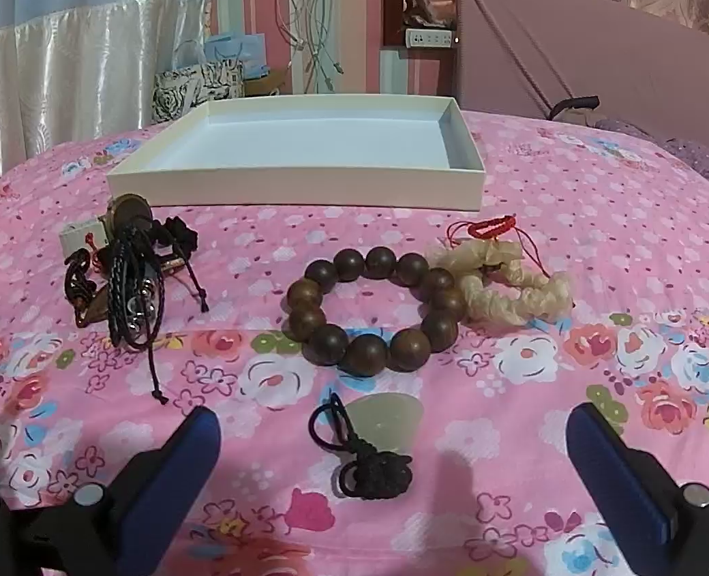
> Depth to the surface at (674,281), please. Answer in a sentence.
The depth is 23.4 centimetres.
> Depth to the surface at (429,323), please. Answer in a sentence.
The depth is 20.2 centimetres.
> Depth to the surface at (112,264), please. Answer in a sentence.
The depth is 21.8 centimetres.
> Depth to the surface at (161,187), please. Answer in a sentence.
The depth is 33.0 centimetres.
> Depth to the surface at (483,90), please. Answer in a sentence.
The depth is 112.5 centimetres.
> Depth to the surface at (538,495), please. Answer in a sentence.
The depth is 13.8 centimetres.
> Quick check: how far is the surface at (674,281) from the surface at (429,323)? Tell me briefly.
Estimated: 19.3 centimetres.
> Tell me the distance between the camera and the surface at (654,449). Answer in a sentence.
The depth is 14.3 centimetres.
